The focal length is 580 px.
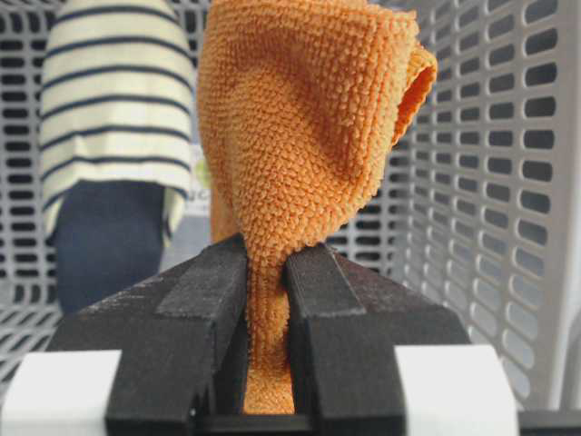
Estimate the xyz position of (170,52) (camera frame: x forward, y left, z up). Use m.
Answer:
(0.366, 0.070, 0.103)

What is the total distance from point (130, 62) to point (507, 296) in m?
0.263

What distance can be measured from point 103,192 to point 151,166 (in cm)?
4.8

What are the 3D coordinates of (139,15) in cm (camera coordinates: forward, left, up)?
(35.7, 8.7, 12.3)

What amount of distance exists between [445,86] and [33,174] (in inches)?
13.07

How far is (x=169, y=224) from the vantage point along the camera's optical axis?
0.404m

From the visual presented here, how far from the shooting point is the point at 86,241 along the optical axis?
0.391 m

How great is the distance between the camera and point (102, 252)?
392mm

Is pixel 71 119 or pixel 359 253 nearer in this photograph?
pixel 71 119

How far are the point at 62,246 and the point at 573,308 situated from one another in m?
0.313

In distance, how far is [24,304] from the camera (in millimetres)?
483

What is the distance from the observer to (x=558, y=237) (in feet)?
0.927

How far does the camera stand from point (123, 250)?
0.393 m

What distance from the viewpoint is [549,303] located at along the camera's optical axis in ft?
0.949

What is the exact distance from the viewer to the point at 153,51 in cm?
35.8

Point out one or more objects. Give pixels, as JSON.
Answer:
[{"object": "basket wall", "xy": [490, 182]}, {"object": "cloth", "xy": [300, 136]}]
